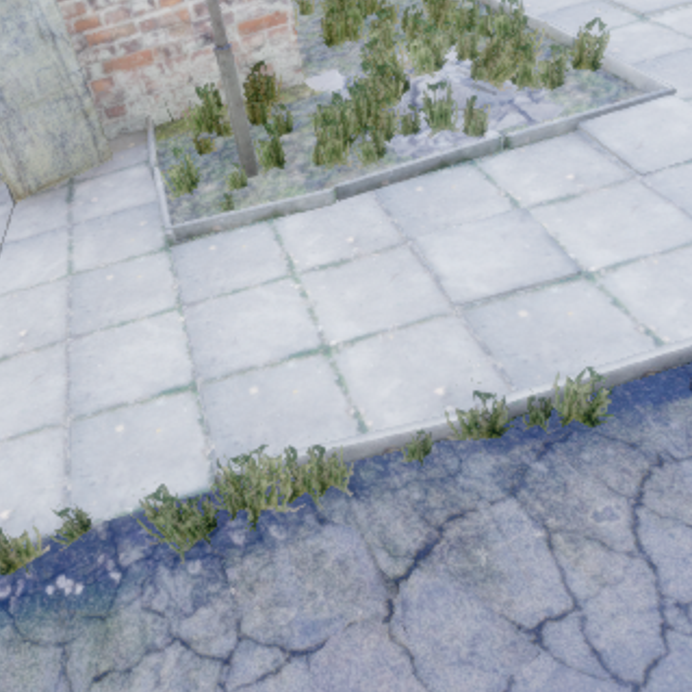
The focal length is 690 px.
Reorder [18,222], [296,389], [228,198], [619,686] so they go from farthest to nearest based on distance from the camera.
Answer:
1. [18,222]
2. [228,198]
3. [296,389]
4. [619,686]

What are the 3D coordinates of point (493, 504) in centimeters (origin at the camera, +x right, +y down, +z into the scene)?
(79, 90, 406)

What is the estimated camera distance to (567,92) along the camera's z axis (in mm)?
7747

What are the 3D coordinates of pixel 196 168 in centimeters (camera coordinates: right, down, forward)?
(-171, -198, 765)

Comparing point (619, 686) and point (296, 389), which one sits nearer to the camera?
point (619, 686)

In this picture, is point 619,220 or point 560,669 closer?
point 560,669

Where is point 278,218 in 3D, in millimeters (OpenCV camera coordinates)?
(-683, -1212, 6629)

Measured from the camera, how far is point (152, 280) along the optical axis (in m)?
6.10

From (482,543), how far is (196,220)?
4.10 meters

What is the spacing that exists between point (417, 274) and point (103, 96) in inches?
199

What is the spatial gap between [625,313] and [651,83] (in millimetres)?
3378

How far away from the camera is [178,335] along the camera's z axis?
5483mm

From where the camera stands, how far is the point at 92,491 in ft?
14.3

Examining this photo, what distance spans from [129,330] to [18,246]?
227 centimetres

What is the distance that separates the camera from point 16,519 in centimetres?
425

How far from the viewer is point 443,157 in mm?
6838

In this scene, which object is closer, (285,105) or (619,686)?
(619,686)

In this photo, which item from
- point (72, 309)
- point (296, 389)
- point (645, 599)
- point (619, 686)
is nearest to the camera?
point (619, 686)

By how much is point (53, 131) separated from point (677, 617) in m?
6.98

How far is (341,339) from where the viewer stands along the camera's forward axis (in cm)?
523

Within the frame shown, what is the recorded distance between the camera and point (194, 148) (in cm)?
803

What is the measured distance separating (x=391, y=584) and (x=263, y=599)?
2.26ft

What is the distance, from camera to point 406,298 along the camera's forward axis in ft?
18.1
